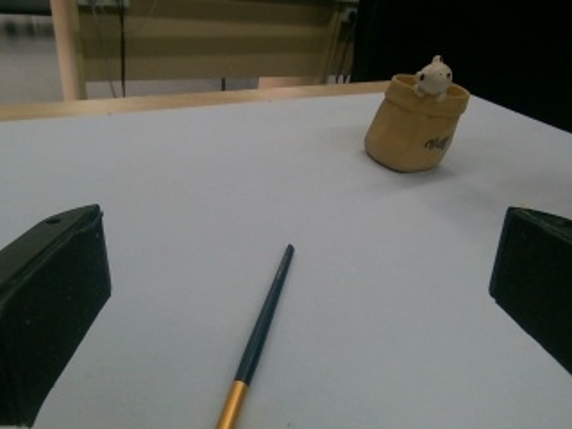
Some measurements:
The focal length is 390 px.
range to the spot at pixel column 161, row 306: 200 mm.
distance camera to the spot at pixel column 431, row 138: 369 mm.
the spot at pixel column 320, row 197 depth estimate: 323 mm.
